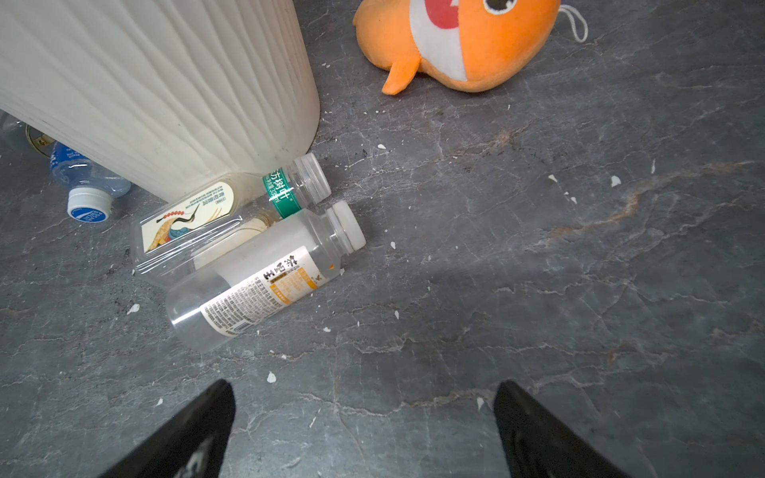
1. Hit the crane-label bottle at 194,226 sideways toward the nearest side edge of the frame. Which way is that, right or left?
Left.
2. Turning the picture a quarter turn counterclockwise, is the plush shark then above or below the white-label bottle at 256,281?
Above.
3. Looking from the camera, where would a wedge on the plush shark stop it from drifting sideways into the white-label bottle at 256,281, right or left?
Left.
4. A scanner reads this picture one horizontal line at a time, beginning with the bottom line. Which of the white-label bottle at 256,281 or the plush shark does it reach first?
The white-label bottle.
